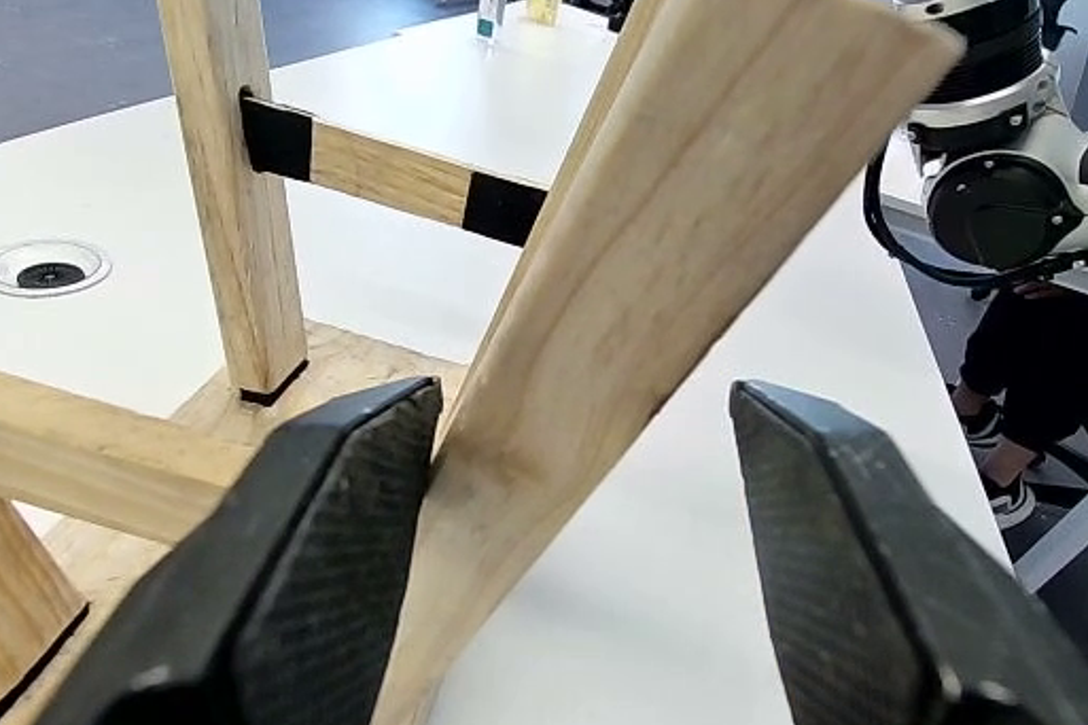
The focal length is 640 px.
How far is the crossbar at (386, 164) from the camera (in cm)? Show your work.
True size ≈ 2.1 cm
Endpoints: (375, 201), (393, 145)
Size in the image = √((393 - 375)² + (201 - 145)²) = 59 px
Depth = focal length × true size / size in the image = 640 × 2.1 / 59 = 22.8 cm
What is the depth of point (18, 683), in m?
0.162
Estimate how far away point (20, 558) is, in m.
0.158
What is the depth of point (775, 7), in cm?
6.2
